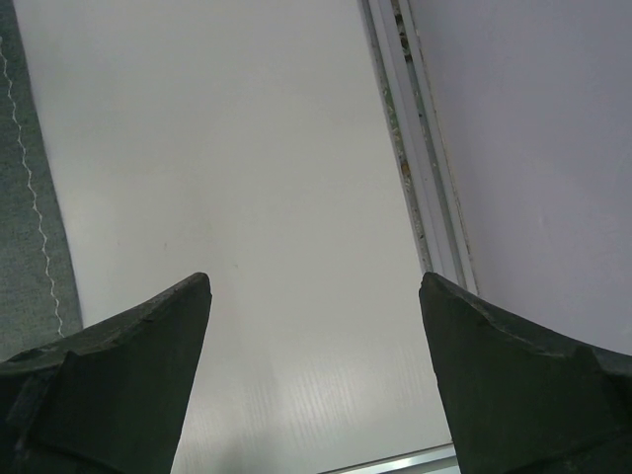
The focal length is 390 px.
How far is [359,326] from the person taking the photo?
37.9 centimetres

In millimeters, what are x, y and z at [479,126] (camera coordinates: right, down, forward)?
(138, -95, 331)

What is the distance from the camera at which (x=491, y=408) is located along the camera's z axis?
91 millimetres

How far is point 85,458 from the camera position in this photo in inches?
2.82

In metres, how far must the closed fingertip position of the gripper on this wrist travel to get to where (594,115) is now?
0.176

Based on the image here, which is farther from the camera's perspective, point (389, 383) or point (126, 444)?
point (389, 383)

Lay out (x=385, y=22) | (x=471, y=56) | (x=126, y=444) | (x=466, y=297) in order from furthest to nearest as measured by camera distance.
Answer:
1. (x=385, y=22)
2. (x=471, y=56)
3. (x=466, y=297)
4. (x=126, y=444)

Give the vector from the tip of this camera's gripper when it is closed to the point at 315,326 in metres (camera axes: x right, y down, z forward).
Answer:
(-0.002, 0.071, 0.229)

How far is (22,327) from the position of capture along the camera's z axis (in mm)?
376

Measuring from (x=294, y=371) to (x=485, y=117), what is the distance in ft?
0.948

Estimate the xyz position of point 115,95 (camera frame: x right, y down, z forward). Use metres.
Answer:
(-0.203, -0.141, 0.379)

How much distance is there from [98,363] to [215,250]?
0.311 meters

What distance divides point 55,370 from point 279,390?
0.341 metres

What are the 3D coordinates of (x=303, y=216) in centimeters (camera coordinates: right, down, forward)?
(-1.5, -2.0, 37.9)

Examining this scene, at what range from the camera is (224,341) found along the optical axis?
378 mm

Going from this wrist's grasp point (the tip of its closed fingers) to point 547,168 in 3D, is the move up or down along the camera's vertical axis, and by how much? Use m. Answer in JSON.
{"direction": "up", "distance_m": 0.062}

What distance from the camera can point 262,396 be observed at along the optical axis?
378 millimetres

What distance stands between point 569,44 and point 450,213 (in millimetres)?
229

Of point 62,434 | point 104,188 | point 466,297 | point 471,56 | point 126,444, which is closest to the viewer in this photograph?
point 62,434

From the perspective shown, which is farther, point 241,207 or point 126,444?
point 241,207

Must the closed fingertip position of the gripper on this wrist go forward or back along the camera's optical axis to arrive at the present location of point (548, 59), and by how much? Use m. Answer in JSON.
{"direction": "forward", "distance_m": 0.076}

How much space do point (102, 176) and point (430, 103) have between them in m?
0.352

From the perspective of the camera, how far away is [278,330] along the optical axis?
0.379 meters

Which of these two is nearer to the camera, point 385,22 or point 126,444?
point 126,444

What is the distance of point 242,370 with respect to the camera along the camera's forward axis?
37.8 cm

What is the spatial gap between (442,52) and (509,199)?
163mm

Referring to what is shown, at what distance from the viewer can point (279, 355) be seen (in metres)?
0.378
